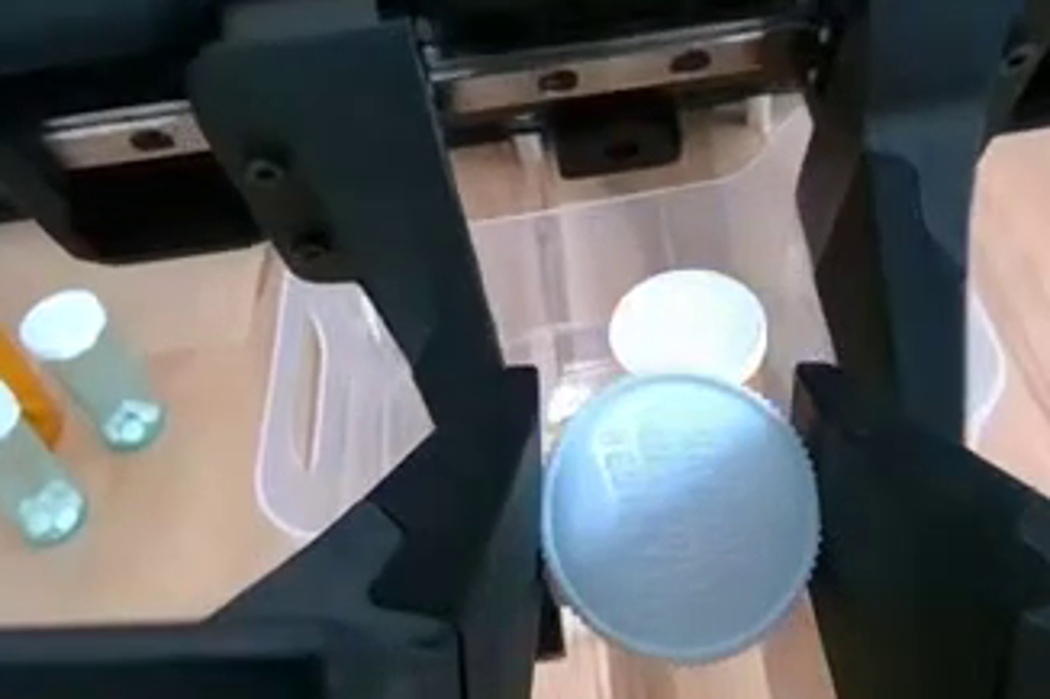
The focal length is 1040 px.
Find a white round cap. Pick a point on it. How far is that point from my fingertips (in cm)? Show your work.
Where the fingertips would meet: at (686, 409), depth ≈ 10.9 cm
White round cap: at (677, 510), depth ≈ 9.2 cm
Ahead = object depth − fingertip depth = 9.2 − 10.9 = -1.7 cm
Right of the fingertips ≈ -0.2 cm
Down from the fingertips ≈ 0.6 cm
Total distance = √(ahead² + right² + down²) = √((-1.7)² + (-0.2)² + 0.6²) = 1.8 cm
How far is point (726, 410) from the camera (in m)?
0.095
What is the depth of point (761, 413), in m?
0.095
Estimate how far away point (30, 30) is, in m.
0.133
